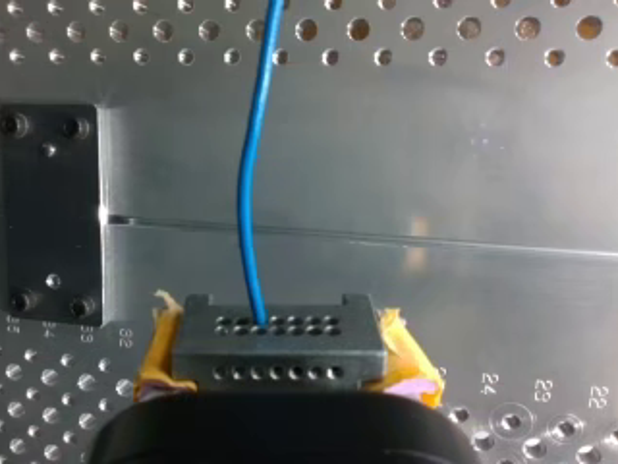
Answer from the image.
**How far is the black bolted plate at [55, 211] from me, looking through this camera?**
26.4 cm

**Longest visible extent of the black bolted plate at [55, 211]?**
9.8 cm

